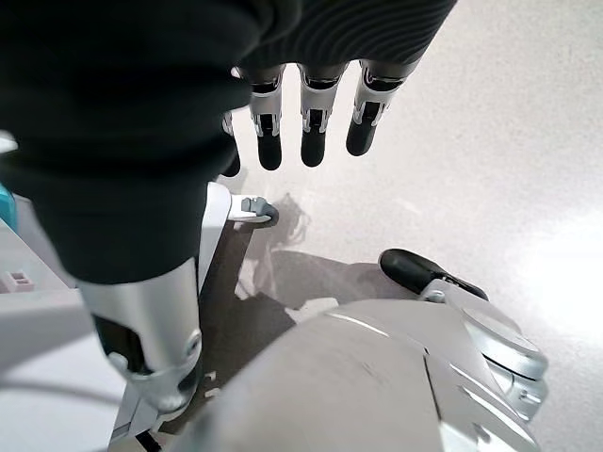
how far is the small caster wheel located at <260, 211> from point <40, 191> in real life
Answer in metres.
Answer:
0.727 metres
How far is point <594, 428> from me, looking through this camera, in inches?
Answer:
19.0 inches
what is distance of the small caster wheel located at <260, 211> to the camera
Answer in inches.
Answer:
30.4 inches
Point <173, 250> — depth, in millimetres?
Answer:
63 millimetres
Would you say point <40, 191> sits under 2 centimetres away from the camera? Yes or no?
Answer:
No
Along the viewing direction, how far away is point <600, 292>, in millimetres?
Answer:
510 millimetres
